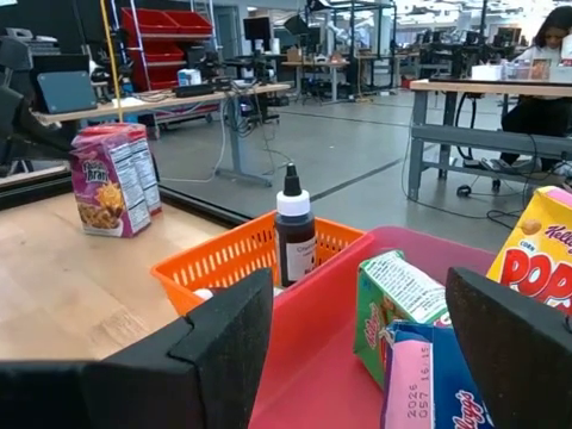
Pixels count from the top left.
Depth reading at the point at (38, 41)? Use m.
around 4.12 m
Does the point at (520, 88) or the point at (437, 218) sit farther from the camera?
the point at (437, 218)
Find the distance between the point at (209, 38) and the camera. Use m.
around 5.26 m
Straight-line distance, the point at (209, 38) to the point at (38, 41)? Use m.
around 1.95 m
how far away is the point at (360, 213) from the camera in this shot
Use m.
around 2.58 m
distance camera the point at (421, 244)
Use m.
around 0.31 m
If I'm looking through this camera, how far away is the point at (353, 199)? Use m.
around 2.82 m
